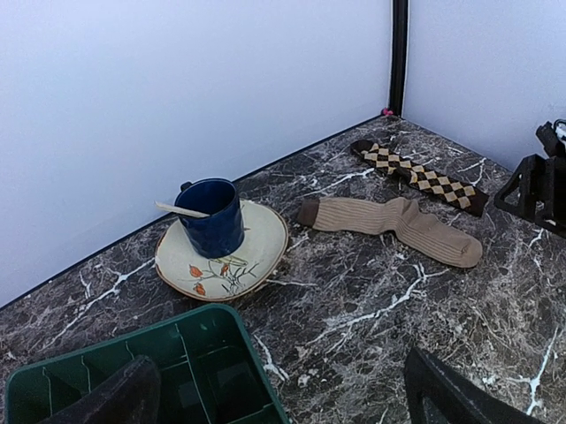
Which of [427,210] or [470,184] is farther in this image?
[470,184]

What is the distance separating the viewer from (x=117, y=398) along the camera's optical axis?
0.204ft

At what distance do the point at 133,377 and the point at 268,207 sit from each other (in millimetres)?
460

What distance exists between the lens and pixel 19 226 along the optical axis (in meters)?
0.38

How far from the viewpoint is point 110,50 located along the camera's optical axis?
354 mm

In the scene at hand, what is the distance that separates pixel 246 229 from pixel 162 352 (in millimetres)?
235

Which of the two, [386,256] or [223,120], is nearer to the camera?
[386,256]

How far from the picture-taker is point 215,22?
42.5 centimetres

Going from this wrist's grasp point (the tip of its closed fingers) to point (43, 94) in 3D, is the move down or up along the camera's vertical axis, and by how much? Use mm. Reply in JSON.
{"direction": "up", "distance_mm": 221}

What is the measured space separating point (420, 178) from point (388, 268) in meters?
0.23

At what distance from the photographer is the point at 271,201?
53.7 cm

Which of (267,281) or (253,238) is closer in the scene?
(267,281)

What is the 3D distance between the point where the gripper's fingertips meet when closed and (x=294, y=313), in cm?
28.9

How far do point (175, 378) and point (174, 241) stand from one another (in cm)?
21.5

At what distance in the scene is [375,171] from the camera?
573 mm

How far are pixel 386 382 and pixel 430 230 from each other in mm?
255

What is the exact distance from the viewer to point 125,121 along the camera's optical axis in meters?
0.42

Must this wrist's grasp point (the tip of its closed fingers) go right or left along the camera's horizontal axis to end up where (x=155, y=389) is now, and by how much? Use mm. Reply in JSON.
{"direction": "left", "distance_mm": 43}

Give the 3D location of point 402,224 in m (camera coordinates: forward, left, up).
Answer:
(0.453, -0.201, -0.018)

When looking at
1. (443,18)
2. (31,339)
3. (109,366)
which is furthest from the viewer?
(443,18)

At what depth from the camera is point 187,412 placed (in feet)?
0.91

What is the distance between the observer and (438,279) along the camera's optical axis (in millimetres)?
375

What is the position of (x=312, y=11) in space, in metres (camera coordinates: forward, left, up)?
(0.514, -0.074, 0.403)

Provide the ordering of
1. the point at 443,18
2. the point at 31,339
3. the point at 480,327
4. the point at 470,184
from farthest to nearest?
the point at 443,18
the point at 470,184
the point at 31,339
the point at 480,327

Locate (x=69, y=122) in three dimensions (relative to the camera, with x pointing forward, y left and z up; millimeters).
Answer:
(369, 309, 136)

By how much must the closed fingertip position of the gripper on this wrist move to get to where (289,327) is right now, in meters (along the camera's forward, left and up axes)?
(0.265, -0.015, -0.088)

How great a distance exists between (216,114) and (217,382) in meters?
0.43
